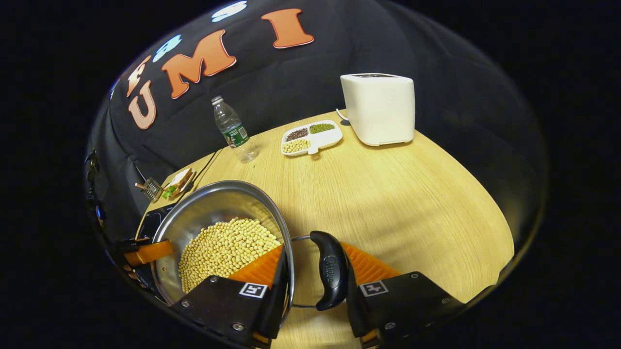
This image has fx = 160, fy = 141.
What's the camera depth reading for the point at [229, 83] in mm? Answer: 414 mm
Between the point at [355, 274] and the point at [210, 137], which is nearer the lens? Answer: the point at [355, 274]
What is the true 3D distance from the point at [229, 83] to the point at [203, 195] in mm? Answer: 507 mm
